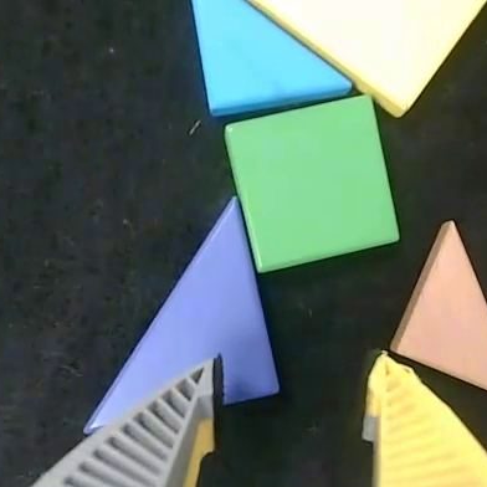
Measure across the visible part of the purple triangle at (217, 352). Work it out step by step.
Real span ~ 3.4 cm
Edges: (156, 313), (277, 391)
Span in the image = sqrt((277 - 156)**2 + (391 - 313)**2) = 144 px
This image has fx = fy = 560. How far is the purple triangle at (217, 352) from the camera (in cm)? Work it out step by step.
Depth = focal length * real span / span in the image = 560 * 3.4 / 144 = 13.2 cm
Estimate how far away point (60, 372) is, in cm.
14.1
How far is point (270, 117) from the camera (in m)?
0.132
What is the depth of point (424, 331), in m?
0.136
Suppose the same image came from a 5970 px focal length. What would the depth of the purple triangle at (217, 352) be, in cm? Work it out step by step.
Depth = focal length * real span / span in the image = 5970 * 3.4 / 144 = 141.0 cm
